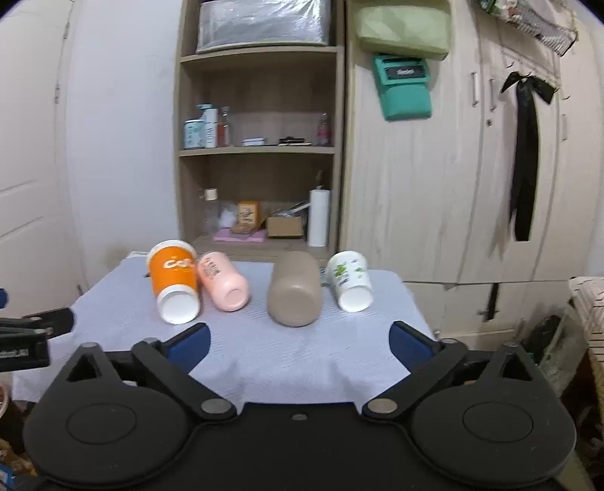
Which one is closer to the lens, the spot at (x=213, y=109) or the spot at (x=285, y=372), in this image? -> The nearer one is the spot at (x=285, y=372).
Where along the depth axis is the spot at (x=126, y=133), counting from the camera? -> Looks like 103.9 cm.
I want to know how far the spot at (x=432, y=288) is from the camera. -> It's about 81.1 cm away.
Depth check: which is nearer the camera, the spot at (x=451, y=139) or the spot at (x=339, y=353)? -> It's the spot at (x=339, y=353).
